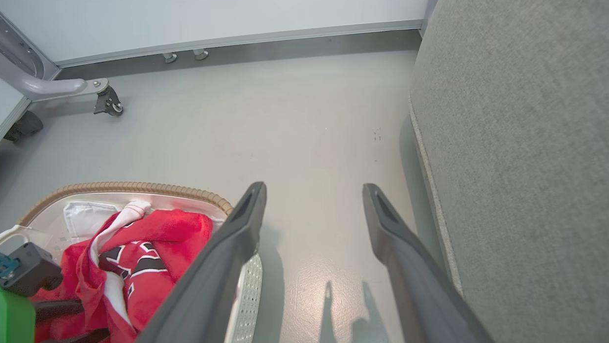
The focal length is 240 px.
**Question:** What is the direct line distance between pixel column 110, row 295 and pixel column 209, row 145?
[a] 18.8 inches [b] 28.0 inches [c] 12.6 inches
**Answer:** [c] 12.6 inches

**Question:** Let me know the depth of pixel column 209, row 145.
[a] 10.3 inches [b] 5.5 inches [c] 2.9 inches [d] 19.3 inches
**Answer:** [d] 19.3 inches

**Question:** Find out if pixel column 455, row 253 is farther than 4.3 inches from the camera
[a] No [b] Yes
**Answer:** [b] Yes

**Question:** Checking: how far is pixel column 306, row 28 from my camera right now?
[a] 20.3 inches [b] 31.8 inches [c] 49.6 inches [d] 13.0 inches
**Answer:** [a] 20.3 inches

